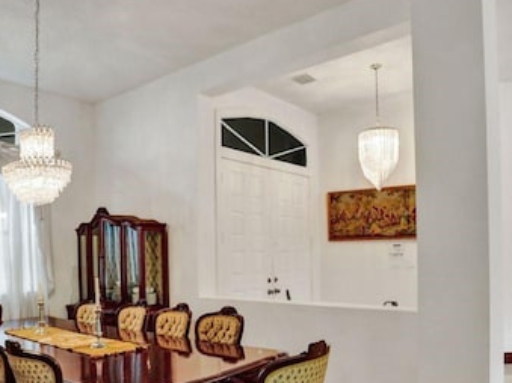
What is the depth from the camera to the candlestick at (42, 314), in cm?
379.2
